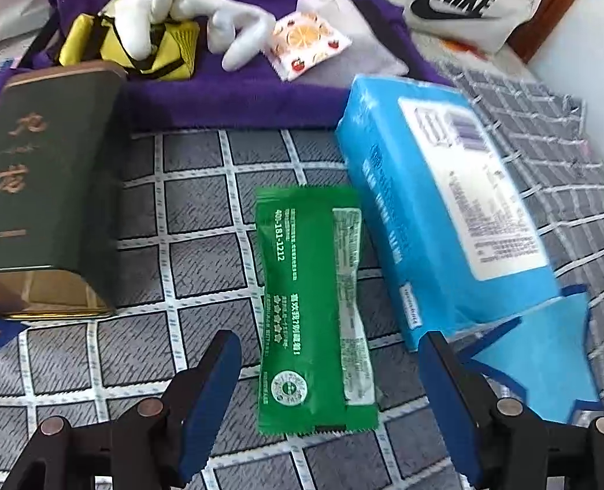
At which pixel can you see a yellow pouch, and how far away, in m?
(173,51), 0.213 m

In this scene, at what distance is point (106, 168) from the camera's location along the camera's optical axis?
0.482 feet

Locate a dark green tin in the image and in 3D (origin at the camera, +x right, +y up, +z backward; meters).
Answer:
[41,198], at (-0.101, 0.018, -0.110)

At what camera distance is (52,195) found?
0.11 meters

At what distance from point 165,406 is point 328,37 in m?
0.28

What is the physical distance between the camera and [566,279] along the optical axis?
226mm

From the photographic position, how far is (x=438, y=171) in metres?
0.17

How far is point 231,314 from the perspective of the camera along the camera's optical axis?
171 mm

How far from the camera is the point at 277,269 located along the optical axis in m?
0.17

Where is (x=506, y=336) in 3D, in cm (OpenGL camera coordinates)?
(13.3, -6.1, -19.9)

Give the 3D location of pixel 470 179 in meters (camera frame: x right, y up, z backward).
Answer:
(0.090, 0.035, -0.174)

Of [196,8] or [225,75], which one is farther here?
[225,75]

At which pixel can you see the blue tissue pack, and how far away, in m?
(440,204), 0.160 m

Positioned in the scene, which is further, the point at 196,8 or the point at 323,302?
the point at 196,8

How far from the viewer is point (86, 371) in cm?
13.9

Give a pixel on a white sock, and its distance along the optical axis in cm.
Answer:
(232, 25), 21.3 cm

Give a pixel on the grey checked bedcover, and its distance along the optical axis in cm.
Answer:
(197, 169), 20.3 cm

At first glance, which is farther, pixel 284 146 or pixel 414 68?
pixel 414 68

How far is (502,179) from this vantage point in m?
0.18

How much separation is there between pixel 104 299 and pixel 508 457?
0.520 ft

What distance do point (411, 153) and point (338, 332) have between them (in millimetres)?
97

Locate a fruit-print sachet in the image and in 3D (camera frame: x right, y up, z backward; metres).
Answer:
(307, 42), at (0.002, 0.163, -0.253)

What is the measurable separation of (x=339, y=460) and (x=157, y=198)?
0.17 meters
